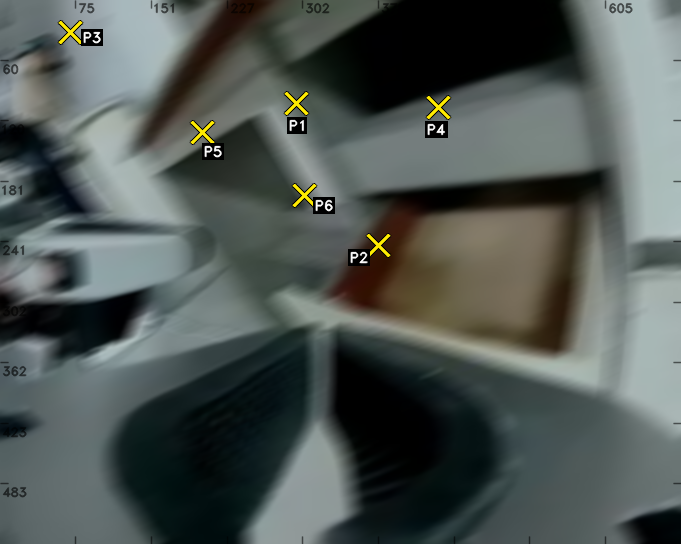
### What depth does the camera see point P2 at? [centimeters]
approximately 29.9 cm

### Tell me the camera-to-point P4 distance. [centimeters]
approximately 20.3 cm

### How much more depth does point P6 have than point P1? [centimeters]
approximately 76.0 cm

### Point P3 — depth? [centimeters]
approximately 150.8 cm

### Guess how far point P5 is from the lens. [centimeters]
approximately 37.5 cm

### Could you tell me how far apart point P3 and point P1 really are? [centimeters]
approximately 295.7 cm

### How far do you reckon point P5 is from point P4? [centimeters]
approximately 32.2 cm

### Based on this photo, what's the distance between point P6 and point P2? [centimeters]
approximately 74.5 cm

